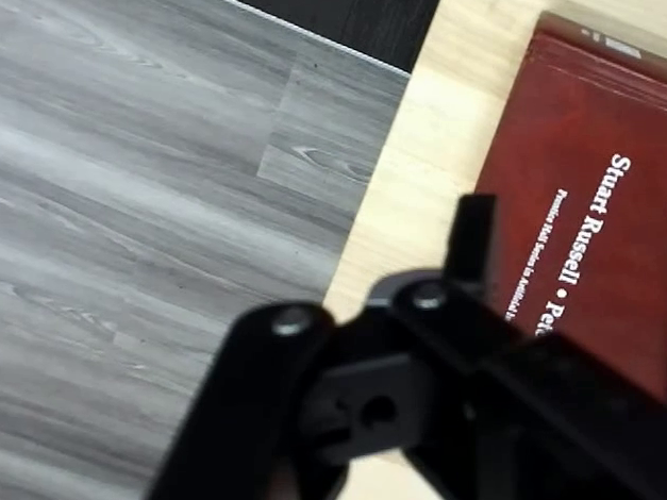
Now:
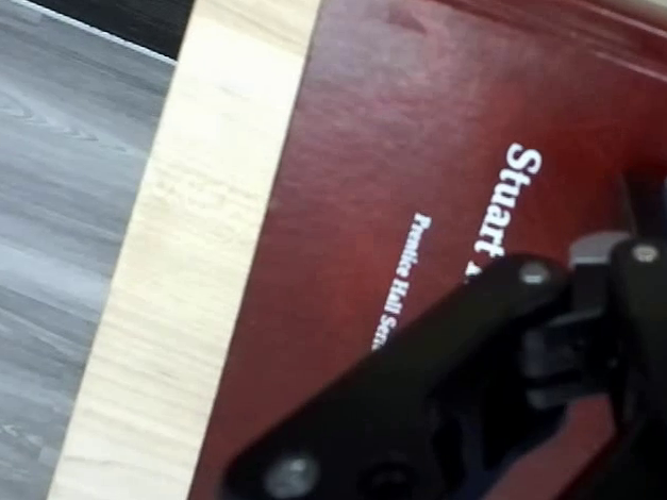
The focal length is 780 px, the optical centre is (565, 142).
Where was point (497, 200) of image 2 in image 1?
[604, 183]
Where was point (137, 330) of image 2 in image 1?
[370, 246]
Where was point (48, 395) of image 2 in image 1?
[119, 288]
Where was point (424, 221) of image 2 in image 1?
[563, 193]
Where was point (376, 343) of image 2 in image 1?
[531, 257]
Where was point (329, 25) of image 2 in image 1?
[520, 89]
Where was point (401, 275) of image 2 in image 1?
[548, 221]
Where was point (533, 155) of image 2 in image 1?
[626, 160]
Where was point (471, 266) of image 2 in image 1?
[587, 218]
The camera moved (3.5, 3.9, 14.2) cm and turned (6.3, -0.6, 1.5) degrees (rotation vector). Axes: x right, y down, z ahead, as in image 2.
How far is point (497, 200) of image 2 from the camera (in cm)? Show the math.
In image 1: (604, 183)
Lens distortion: small
With the camera's turn undone = (604, 183) rotated by (-6.3, 0.6, -1.5) degrees = (615, 269)
Parallax in x = 615 − 497 = 118 px
Pixels from centre = 615 − 565 = 50 px
Depth = (focal length × move right − pixels from centre × move ahead) / parallax = (780 × 3.5 − 50 × 14.2) / 118 = (2730 − 710) / 118 = 2020 / 118 = 17.1 cm
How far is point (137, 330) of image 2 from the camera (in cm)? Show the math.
In image 1: (370, 246)
Lens distortion: small
With the camera's turn undone = (370, 246) rotated by (-6.3, 0.6, -1.5) degrees = (379, 340)
Parallax in x = 379 − 137 = 242 px
Pixels from centre = 379 − 565 = -186 px
Depth = (focal length × move right − pixels from centre × move ahead) / parallax = (780 × 3.5 − (-186) × 14.2) / 242 = (2730 − (-2641.2)) / 242 = 5371.2 / 242 = 22.2 cm
